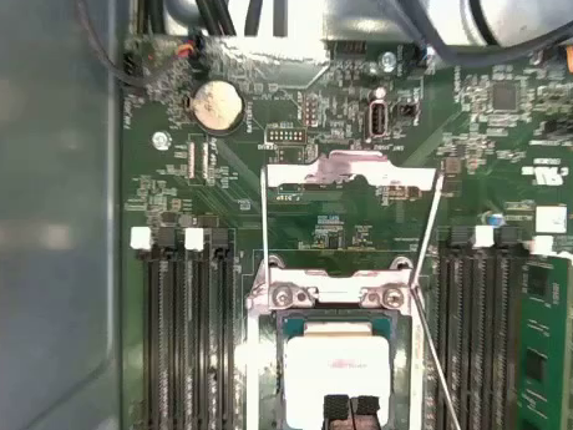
Question: How far off is the spot at pixel (567, 69) from whoever took this picture?
1. 11 centimetres
2. 21 centimetres
Answer: 2. 21 centimetres

Question: Tell me how far into the scene the spot at pixel (335, 403) sits, measured from the camera.
1. 9 centimetres
2. 15 centimetres
3. 23 centimetres
Answer: 2. 15 centimetres

Question: How far is the spot at pixel (116, 258) from where the picture was taken?
1. 21 centimetres
2. 219 centimetres
3. 100 centimetres
4. 46 centimetres
Answer: 1. 21 centimetres

Question: Find the depth of the spot at pixel (486, 364).
1. 21 centimetres
2. 14 centimetres
Answer: 1. 21 centimetres

Question: how far away is the spot at pixel (234, 296) from the camera in this shot
1. 21 centimetres
2. 11 centimetres
Answer: 1. 21 centimetres

Question: The spot at pixel (280, 377) is how far from the spot at pixel (116, 258)?
1. 2 centimetres
2. 18 centimetres
3. 4 centimetres
4. 8 centimetres
Answer: 4. 8 centimetres

Question: What is the depth value of the spot at pixel (84, 307)?
1. 8 centimetres
2. 18 centimetres
Answer: 2. 18 centimetres

Question: How long would a straight line from the spot at pixel (486, 364) to the spot at pixel (234, 296) be?
1. 11 centimetres
2. 7 centimetres
3. 5 centimetres
4. 17 centimetres
Answer: 1. 11 centimetres

